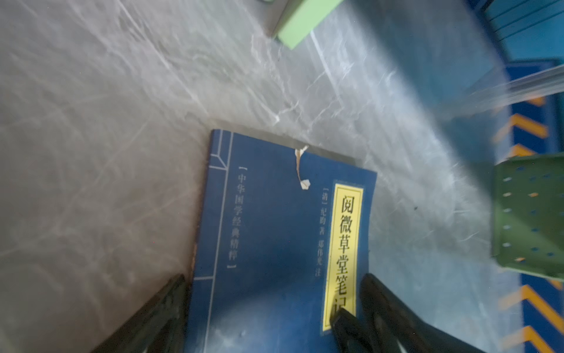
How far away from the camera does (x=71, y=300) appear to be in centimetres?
7.7

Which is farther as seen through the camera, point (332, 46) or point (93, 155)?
point (332, 46)

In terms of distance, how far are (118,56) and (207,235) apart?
8.7cm

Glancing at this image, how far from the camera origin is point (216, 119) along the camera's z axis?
0.366 feet

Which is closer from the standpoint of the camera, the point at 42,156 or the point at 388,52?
the point at 42,156

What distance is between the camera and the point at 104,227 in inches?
3.31

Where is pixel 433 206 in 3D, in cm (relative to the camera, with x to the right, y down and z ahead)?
(20.0, 3.9, 24.8)

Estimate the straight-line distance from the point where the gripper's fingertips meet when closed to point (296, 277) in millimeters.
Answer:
32

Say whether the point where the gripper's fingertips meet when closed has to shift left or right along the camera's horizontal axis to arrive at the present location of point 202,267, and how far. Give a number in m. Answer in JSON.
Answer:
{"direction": "left", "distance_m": 0.034}

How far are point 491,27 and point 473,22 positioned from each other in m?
0.083

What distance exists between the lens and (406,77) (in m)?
0.234

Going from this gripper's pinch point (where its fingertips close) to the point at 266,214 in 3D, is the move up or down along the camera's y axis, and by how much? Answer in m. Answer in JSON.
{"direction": "up", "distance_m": 0.029}

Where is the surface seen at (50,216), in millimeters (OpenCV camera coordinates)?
(-86, 15, 76)

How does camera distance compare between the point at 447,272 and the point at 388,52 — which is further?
the point at 447,272

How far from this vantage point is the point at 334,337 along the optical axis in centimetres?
13.3

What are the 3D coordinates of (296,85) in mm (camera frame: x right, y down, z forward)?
(16, -60, 144)

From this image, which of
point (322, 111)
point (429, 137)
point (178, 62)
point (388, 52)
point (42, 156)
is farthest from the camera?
point (429, 137)

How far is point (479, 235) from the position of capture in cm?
33.3

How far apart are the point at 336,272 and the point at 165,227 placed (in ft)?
0.370

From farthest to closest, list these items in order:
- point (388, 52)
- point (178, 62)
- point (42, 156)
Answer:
point (388, 52), point (178, 62), point (42, 156)

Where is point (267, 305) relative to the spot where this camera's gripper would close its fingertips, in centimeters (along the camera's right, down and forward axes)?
(-0.3, 1.8, 1.6)

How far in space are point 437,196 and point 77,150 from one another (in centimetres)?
34.3

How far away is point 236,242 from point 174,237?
30 millimetres

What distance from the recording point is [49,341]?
0.074 metres

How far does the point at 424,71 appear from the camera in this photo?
26.1 centimetres

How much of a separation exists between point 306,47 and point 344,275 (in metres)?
0.162

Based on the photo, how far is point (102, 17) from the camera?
0.088m
